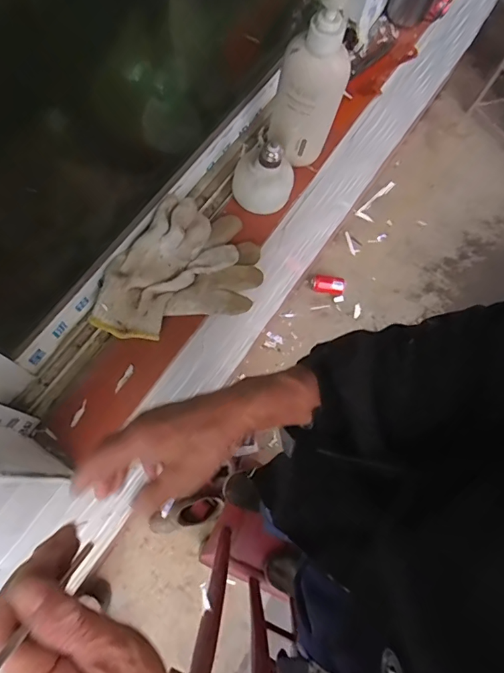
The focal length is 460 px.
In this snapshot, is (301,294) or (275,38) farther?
(301,294)

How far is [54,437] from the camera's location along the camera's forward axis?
0.51 meters

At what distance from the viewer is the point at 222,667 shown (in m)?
1.39

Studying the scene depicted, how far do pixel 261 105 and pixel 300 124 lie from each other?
0.393 feet

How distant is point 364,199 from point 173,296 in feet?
4.51

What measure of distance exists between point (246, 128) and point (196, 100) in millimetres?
78

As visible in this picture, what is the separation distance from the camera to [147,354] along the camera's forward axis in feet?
1.80

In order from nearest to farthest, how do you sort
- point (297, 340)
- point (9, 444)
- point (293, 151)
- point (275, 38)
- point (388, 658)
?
point (388, 658) → point (9, 444) → point (293, 151) → point (275, 38) → point (297, 340)

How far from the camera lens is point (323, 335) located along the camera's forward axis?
64.57 inches

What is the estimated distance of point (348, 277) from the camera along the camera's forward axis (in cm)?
168.6

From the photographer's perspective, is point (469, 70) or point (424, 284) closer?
point (424, 284)

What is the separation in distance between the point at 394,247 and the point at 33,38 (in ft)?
5.38

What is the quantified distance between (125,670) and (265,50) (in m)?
0.89

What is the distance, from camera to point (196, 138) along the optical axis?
623 millimetres

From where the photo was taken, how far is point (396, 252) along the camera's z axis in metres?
1.75

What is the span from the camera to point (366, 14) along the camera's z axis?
68.9 centimetres

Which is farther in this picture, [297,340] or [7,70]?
[7,70]

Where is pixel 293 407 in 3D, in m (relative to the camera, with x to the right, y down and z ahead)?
(0.032, 0.055, 0.361)

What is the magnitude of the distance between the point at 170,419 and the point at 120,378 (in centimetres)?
19.8

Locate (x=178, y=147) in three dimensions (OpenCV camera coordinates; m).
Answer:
(-0.101, -0.260, 0.629)

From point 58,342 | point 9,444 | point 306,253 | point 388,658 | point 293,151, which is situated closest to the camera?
point 388,658

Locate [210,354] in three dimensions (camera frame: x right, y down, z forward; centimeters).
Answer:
(-10.7, 4.4, 118.2)

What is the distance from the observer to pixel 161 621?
1.37 metres
